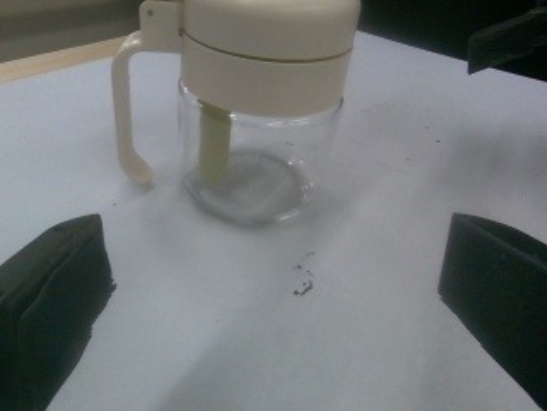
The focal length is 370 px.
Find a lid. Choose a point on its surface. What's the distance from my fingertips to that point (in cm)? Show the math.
Where the fingertips would meet: pixel (267, 230), depth ≈ 11.4 cm
Lid: pixel (257, 29), depth ≈ 14.2 cm
Ahead = object depth - fingertip depth = 14.2 - 11.4 = 2.8 cm
Right of the fingertips ≈ -0.1 cm
Down from the fingertips ≈ -7.5 cm
Distance = √(ahead² + right² + down²) = √(2.8² + (-0.1)² + (-7.5)²) = 8.0 cm
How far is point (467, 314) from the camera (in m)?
0.076
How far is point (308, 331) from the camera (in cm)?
16.4
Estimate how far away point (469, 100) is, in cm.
36.7
